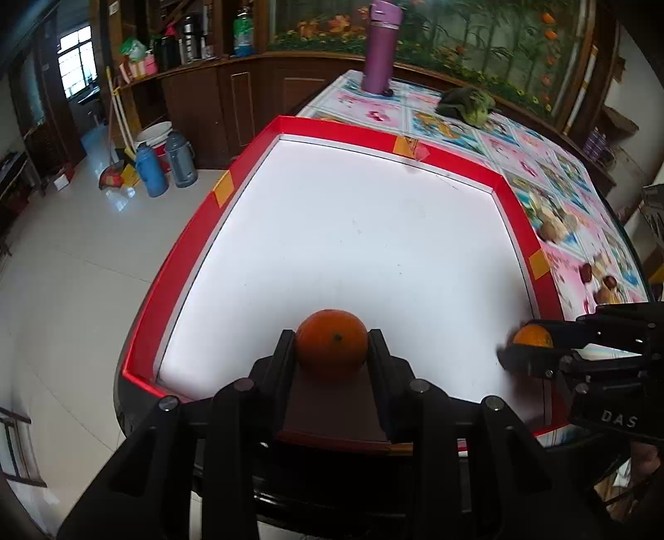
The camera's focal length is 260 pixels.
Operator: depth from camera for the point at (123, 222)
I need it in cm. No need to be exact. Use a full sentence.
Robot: The point at (123, 222) appears at a camera distance of 117 centimeters.
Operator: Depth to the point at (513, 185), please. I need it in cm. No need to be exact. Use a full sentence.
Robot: The distance from the camera to the point at (513, 185) is 28 centimeters.
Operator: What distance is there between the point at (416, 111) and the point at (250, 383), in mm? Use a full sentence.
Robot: The distance of the point at (416, 111) from the point at (250, 383) is about 495 millimeters.
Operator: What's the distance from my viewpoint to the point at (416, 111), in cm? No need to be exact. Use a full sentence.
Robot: The point at (416, 111) appears at a camera distance of 39 centimeters.
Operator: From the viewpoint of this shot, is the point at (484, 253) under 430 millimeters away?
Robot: yes
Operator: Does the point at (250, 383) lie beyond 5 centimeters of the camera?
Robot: yes
